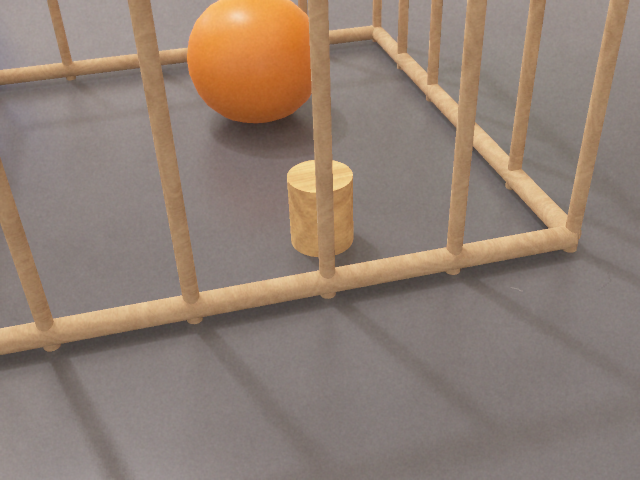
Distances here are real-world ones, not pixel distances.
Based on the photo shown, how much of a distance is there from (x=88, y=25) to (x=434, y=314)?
1.321 feet

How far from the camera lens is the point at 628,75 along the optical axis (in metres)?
0.438

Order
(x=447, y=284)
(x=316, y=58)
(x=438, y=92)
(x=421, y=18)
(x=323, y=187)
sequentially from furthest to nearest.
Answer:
(x=421, y=18) > (x=438, y=92) > (x=447, y=284) > (x=323, y=187) > (x=316, y=58)

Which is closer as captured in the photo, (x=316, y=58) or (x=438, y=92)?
(x=316, y=58)

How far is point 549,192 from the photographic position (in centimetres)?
33.3

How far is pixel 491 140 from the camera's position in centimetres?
35.4

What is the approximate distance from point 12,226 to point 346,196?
0.123 m

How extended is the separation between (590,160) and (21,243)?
0.203m

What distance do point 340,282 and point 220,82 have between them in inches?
5.72

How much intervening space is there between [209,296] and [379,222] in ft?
0.296

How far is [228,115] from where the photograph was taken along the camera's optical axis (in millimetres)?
383

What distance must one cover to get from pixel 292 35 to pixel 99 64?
159 mm

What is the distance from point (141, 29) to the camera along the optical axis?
203mm

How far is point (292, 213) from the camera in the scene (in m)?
0.294

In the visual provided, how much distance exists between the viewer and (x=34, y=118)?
41.6 cm

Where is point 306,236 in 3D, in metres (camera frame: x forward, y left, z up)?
(0.294, 0.005, 0.001)

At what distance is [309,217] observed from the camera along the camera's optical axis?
288 mm

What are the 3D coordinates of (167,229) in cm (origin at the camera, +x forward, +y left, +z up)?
(31.9, 6.7, 0.5)

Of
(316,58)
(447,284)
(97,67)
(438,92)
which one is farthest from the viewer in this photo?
(97,67)

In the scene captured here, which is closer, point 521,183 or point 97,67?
point 521,183

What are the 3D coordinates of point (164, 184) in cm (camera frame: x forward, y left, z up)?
(23.3, 5.0, 1.8)

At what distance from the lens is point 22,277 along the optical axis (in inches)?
9.39

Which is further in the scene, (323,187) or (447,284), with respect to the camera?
(447,284)
